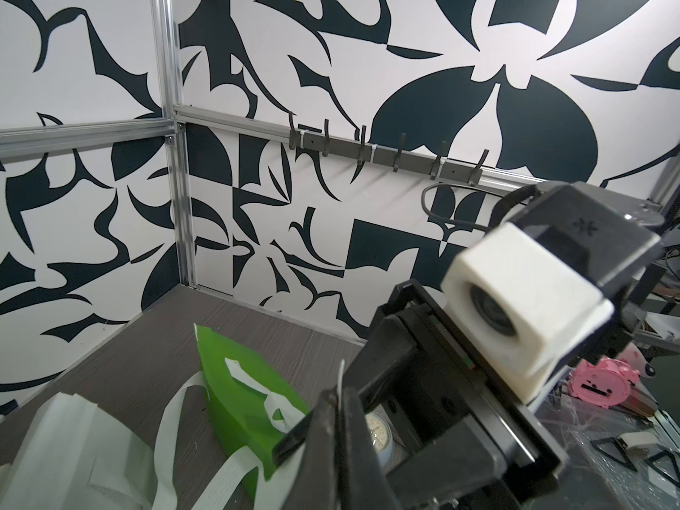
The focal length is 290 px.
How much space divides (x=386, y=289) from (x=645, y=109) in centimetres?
57.0

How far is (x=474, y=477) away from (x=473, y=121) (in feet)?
1.92

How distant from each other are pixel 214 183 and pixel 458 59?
61.7cm

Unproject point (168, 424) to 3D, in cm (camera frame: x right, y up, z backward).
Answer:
(-19.2, -17.7, -32.0)

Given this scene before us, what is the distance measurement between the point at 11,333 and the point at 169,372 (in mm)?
261

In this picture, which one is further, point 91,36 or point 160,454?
point 91,36

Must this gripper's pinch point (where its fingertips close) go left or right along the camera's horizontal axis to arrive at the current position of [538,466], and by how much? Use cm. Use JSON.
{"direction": "right", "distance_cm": 8.4}

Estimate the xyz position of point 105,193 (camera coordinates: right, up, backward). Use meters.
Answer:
(-0.495, 0.122, -0.582)

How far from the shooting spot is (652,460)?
0.61 metres

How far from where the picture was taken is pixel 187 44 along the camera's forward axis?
24.26 inches

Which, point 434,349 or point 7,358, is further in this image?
point 7,358

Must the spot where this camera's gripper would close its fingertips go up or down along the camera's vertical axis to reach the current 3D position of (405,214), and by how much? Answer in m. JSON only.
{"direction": "up", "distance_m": 0.136}

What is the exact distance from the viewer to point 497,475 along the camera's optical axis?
0.366 ft

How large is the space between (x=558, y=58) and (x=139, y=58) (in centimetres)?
80.0

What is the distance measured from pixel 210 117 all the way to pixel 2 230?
413 mm

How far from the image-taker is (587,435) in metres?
0.64

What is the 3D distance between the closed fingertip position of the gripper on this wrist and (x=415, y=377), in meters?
0.07

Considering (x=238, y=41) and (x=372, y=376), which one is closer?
(x=372, y=376)

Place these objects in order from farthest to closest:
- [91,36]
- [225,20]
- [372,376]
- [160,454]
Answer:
[225,20] → [91,36] → [160,454] → [372,376]

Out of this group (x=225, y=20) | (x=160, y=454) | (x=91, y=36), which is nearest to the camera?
(x=160, y=454)

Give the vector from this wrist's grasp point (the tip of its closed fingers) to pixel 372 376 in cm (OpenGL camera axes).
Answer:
(1.7, -0.5, -3.8)

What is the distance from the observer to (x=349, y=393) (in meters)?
0.09

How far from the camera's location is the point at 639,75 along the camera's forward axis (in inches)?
18.48

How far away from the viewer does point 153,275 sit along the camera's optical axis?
0.77m

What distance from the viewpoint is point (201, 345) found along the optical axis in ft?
1.22

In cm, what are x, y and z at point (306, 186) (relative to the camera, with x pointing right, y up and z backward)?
(-8.2, 15.7, -68.8)

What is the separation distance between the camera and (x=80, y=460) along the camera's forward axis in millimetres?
258
